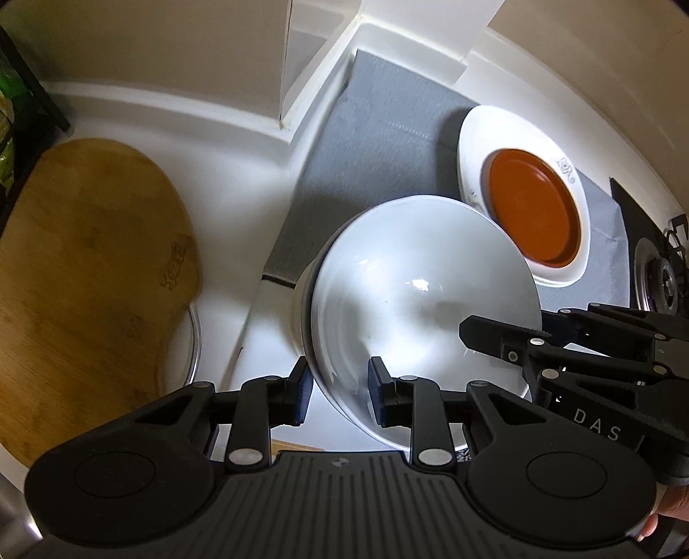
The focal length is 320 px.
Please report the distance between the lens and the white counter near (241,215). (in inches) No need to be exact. Close to 11 inches.
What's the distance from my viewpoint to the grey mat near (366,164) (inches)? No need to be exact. The depth is 12 inches.
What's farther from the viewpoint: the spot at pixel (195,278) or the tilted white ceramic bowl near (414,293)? The spot at pixel (195,278) is deeper.
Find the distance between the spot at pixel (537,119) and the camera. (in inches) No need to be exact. Close to 15 inches.
